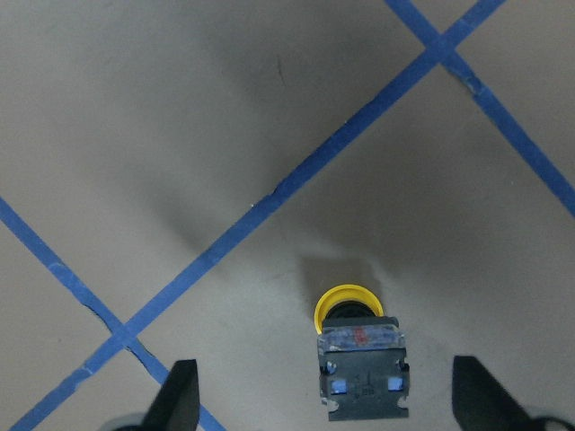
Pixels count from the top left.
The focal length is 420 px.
point [241, 374] distance to camera	24.7 centimeters
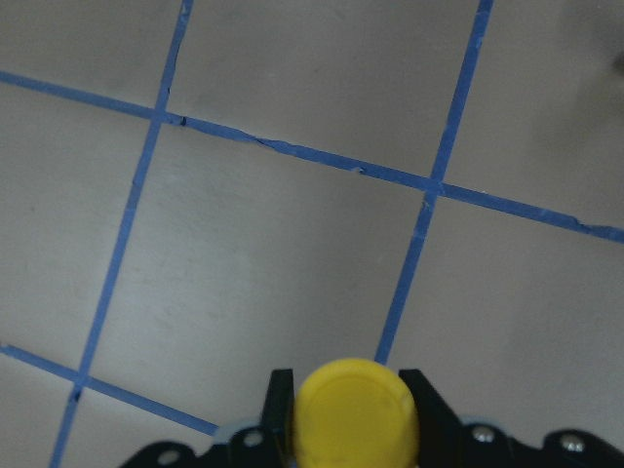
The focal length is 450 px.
point [36, 154] distance to camera	40.9 centimeters
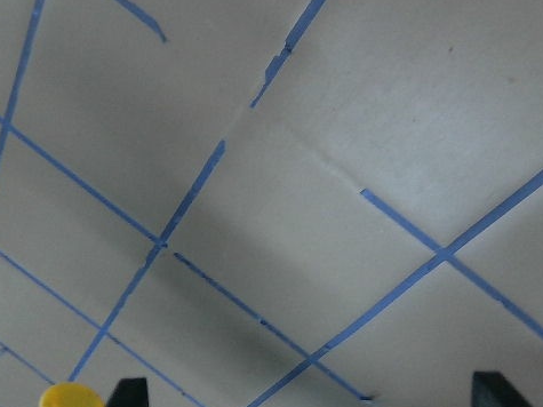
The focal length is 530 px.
point [263, 257] distance to camera	61.5 centimeters
